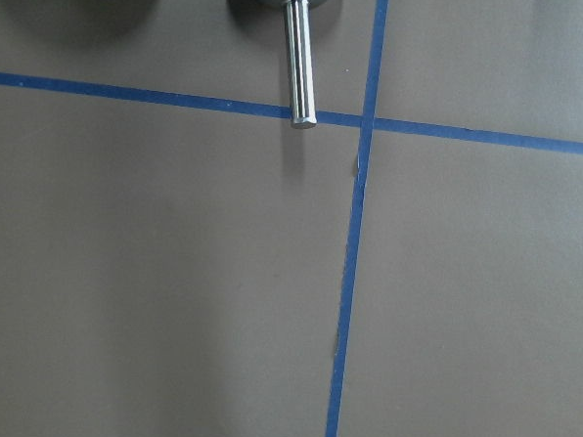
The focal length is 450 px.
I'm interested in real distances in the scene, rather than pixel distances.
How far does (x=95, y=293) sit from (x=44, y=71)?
18.7 centimetres

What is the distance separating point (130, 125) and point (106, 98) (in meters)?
0.03

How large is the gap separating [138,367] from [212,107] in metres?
0.23

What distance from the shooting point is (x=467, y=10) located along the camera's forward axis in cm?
38.5

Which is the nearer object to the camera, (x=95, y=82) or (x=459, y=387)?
(x=95, y=82)

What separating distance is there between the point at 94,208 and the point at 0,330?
0.419ft

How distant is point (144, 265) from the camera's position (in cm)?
37.8

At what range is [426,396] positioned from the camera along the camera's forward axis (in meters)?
0.40

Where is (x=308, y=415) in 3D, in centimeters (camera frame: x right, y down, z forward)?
(1.5, 17.0, 39.1)

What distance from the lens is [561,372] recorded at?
0.40 m

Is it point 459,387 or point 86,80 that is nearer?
point 86,80

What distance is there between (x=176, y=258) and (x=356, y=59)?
22.6cm

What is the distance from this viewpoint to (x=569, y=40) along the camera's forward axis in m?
0.39

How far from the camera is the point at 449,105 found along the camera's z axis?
1.271 feet

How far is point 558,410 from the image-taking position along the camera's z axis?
404mm

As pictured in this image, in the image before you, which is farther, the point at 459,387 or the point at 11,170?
the point at 459,387

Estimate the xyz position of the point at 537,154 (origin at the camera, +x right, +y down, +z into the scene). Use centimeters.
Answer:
(21.4, -5.5, 39.4)

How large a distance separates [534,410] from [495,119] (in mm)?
259

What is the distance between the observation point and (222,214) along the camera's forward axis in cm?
38.0

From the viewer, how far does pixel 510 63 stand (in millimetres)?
389

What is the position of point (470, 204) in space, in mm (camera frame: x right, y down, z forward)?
(155, -12, 392)
